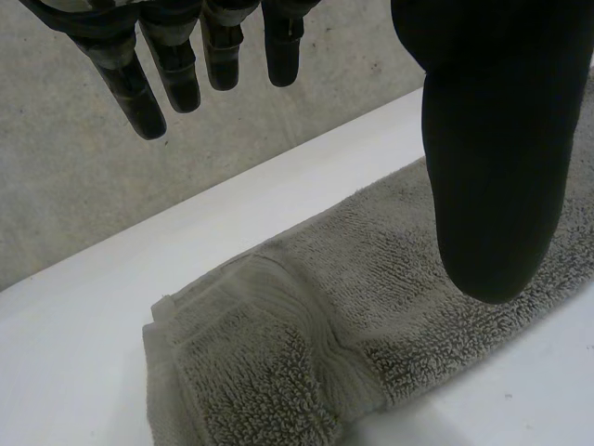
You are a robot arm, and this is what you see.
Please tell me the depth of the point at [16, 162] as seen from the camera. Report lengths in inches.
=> 20.8 in
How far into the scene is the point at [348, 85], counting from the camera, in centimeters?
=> 69.6 cm
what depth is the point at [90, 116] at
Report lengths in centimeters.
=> 54.8 cm
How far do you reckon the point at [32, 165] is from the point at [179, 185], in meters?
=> 0.211 m
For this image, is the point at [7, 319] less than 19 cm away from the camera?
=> no
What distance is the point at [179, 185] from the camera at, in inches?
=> 24.6 in
